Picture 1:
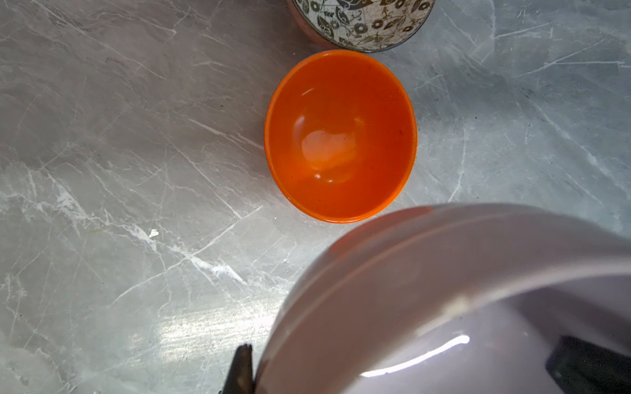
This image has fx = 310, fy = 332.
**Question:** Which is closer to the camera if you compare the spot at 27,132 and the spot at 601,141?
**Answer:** The spot at 27,132

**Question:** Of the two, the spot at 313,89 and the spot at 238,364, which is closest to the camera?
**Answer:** The spot at 238,364

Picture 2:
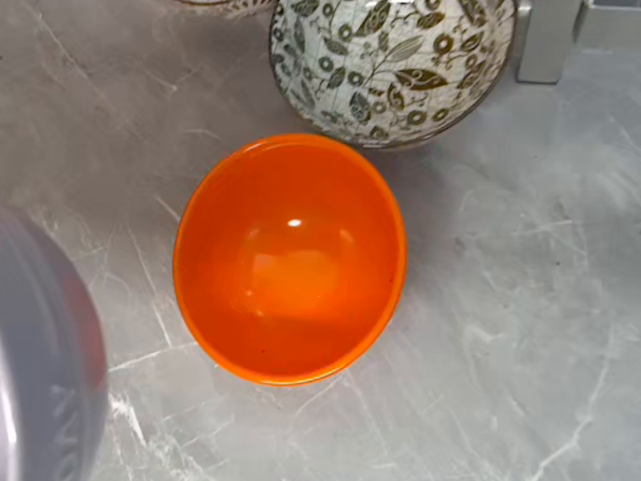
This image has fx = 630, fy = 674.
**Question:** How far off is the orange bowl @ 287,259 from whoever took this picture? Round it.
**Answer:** 33 cm

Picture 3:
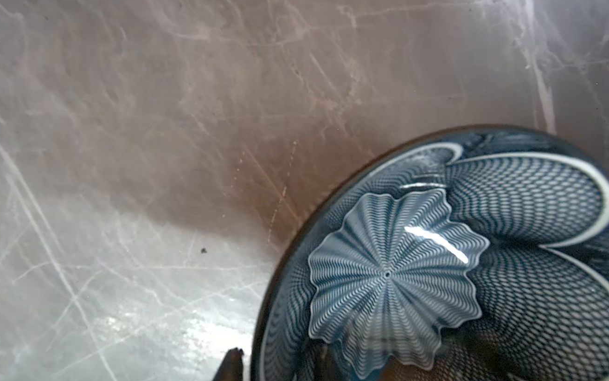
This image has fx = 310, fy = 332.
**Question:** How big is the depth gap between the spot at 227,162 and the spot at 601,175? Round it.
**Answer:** 3 cm

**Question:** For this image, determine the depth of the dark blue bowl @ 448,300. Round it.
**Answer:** 13 cm

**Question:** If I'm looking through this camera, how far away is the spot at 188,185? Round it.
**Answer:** 12 cm

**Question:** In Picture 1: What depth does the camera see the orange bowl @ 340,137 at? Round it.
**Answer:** 26 cm

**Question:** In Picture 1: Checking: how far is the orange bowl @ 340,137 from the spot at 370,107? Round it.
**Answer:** 3 cm

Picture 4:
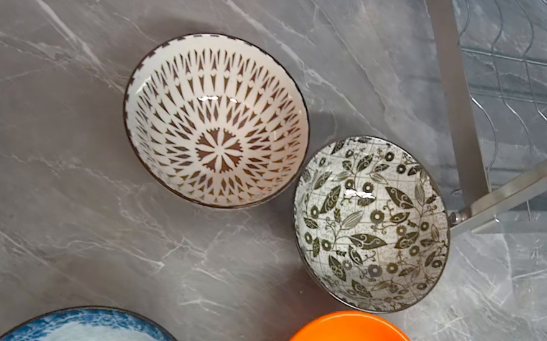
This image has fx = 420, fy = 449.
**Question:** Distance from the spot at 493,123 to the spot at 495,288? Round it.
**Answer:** 16 cm

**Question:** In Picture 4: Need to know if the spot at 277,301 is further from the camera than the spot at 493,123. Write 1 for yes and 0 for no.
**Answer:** 0

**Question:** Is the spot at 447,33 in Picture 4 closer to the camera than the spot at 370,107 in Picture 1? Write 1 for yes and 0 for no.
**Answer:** 0

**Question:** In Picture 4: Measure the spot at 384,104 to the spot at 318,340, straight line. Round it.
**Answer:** 22 cm

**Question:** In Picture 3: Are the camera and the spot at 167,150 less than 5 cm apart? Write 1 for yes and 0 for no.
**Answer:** 0

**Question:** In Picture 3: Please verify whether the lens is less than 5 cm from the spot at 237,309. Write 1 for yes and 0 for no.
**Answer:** 0

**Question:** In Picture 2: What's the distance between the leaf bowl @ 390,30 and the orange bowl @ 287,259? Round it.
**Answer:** 13 cm

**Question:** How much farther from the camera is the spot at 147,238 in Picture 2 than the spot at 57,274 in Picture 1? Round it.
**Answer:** 16 cm

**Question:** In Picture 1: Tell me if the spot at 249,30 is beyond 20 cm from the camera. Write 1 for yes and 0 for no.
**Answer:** 1

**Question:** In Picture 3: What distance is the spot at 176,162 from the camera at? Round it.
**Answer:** 11 cm

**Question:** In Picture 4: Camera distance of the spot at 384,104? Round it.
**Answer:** 38 cm

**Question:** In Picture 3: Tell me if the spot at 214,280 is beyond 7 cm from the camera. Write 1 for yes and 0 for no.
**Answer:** 1

